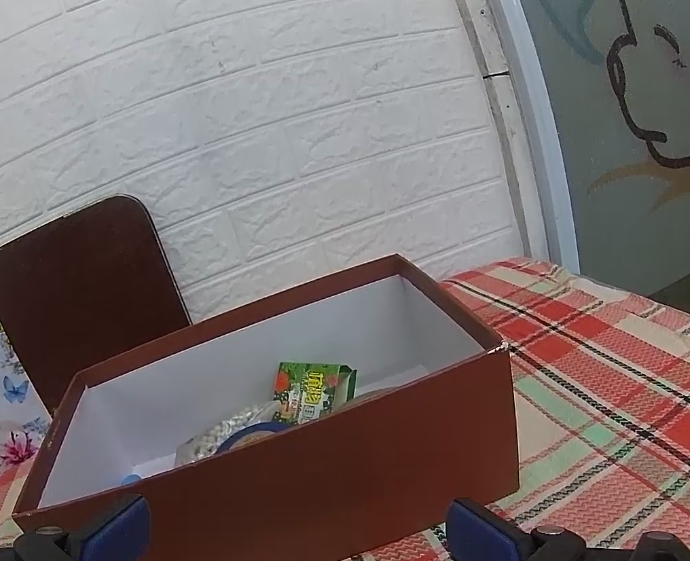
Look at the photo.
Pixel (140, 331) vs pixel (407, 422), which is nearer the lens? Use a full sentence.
Of pixel (140, 331) and pixel (407, 422), the lower depth value goes to pixel (407, 422).
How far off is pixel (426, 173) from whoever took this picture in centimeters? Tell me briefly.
The camera sees pixel (426, 173) at a depth of 64.7 cm.
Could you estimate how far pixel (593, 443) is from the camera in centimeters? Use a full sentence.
The estimated depth of pixel (593, 443) from the camera is 28.4 cm.
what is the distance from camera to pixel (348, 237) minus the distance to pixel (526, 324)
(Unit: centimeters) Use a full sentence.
The depth offset of pixel (348, 237) relative to pixel (526, 324) is 17.3 cm.
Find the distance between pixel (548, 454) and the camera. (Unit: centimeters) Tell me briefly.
From the lens, pixel (548, 454) is about 29.2 cm away.
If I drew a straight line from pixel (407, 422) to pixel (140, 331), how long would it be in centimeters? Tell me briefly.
As the crow flies, pixel (407, 422) to pixel (140, 331) is 39.3 cm.
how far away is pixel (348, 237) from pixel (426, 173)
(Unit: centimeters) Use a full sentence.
A string stretched from pixel (426, 173) to pixel (348, 237) would measure 13.6 cm.
